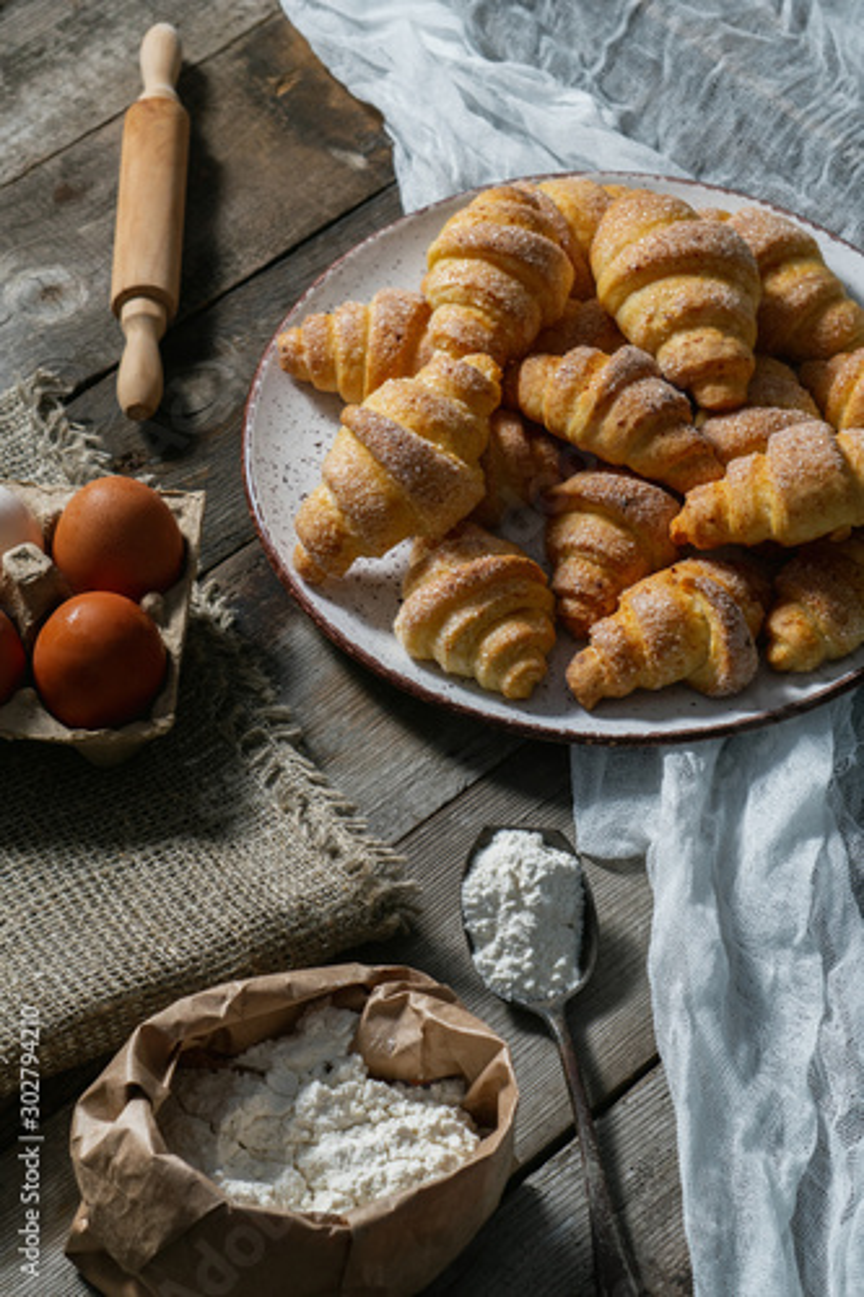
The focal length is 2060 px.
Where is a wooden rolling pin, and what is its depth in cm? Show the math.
Location: (149, 221)
Opposite edges: (138, 418), (164, 24)
Span in the image = sqrt((164 - 138)**2 + (418 - 24)**2) = 395 px
Actual span ~ 18.1 cm
Depth = focal length * actual span / span in the image = 2060 * 18.1 / 395 = 94.4 cm
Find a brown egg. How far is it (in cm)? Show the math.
Location: (99, 662)
Opposite edges: (81, 727), (118, 595)
Span in the image = sqrt((118 - 81)**2 + (727 - 595)**2) = 137 px
Actual span ~ 5.0 cm
Depth = focal length * actual span / span in the image = 2060 * 5.0 / 137 = 75.2 cm
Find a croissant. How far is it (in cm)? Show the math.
Location: (400, 465)
Opposite edges: (302, 574), (494, 361)
Span in the image = sqrt((494 - 302)**2 + (574 - 361)**2) = 287 px
Actual span ~ 11.1 cm
Depth = focal length * actual span / span in the image = 2060 * 11.1 / 287 = 79.7 cm
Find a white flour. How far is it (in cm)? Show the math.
Location: (315, 1121)
Opposite edges: (162, 1114), (476, 1132)
Span in the image = sqrt((476 - 162)**2 + (1132 - 1114)**2) = 315 px
Actual span ~ 10.4 cm
Depth = focal length * actual span / span in the image = 2060 * 10.4 / 315 = 68.0 cm
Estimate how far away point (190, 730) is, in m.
0.81
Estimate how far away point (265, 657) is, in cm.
83.9
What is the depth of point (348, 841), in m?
0.77
